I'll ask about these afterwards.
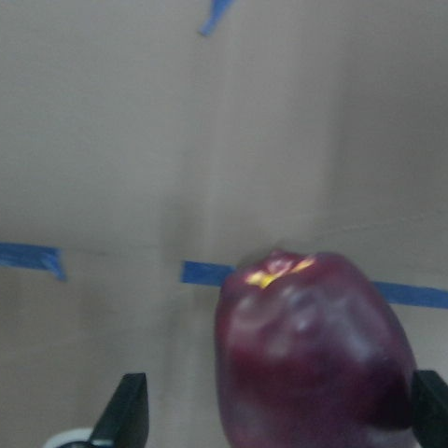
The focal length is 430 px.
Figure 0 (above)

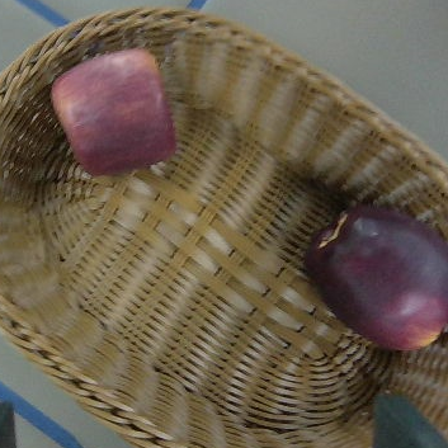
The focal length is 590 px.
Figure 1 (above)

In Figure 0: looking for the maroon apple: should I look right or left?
Right
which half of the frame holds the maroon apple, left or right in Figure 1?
Left
